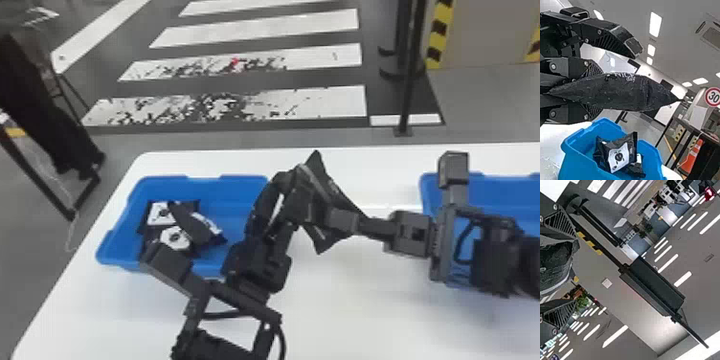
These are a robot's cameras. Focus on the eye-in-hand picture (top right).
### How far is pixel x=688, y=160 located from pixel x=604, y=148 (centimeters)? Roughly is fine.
350 cm

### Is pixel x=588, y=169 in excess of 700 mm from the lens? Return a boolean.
false

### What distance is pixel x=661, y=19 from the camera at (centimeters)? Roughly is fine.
350 cm

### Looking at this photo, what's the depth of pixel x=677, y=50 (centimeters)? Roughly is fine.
436 cm

